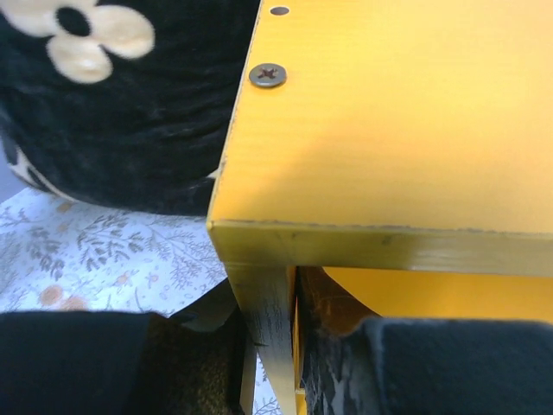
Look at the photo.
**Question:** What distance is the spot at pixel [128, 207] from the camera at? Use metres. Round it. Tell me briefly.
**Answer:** 0.41 metres, roughly.

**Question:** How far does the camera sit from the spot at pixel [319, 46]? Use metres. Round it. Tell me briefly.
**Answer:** Somewhere near 0.07 metres.

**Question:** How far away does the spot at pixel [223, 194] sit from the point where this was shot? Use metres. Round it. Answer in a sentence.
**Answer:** The camera is 0.05 metres from the spot at pixel [223, 194].

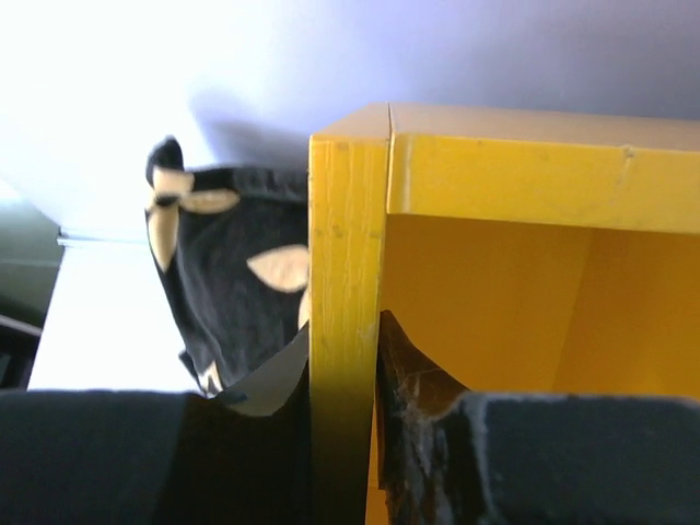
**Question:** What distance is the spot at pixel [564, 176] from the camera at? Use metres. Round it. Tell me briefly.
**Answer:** 0.08 metres, roughly.

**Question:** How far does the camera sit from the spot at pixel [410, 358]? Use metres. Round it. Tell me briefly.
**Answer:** Somewhere near 0.10 metres.

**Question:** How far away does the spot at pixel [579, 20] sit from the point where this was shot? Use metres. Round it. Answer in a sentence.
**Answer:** The camera is 0.33 metres from the spot at pixel [579, 20].

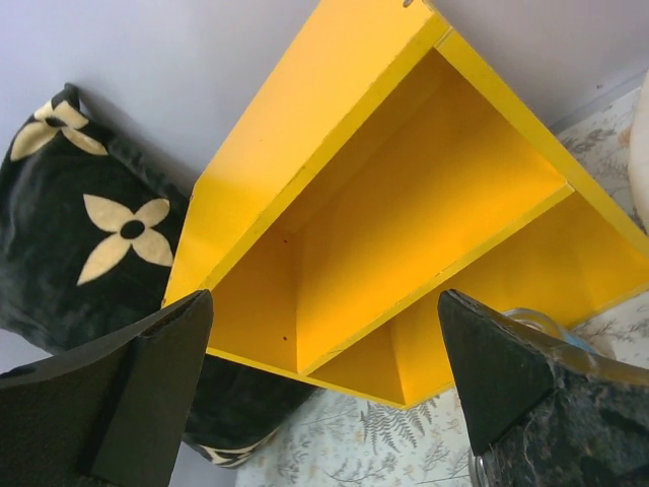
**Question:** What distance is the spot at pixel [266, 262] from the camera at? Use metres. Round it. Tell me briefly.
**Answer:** 0.52 metres, roughly.

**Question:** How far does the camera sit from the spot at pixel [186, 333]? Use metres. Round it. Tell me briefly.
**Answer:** Somewhere near 0.12 metres.

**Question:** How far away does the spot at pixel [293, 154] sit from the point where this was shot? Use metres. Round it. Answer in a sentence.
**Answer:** The camera is 0.27 metres from the spot at pixel [293, 154].

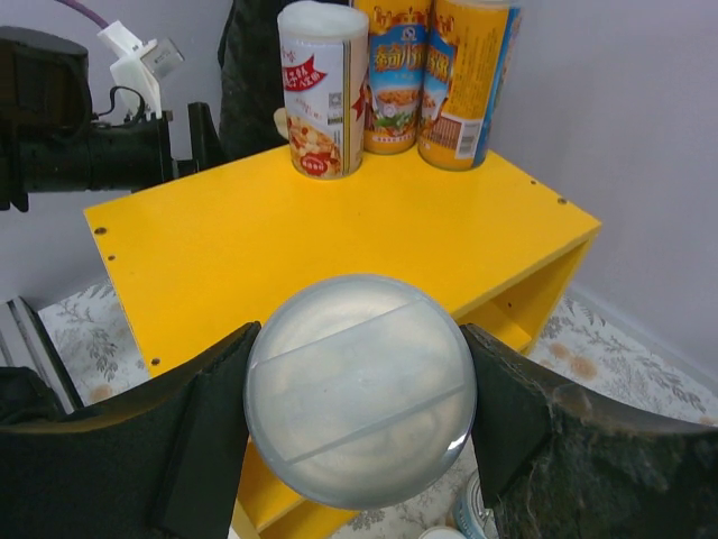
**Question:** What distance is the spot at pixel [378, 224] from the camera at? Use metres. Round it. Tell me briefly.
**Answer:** 0.34 metres, roughly.

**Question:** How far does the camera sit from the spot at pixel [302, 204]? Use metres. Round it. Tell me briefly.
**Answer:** Somewhere near 0.36 metres.

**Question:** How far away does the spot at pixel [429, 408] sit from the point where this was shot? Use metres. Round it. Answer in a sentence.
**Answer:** The camera is 0.12 metres from the spot at pixel [429, 408].

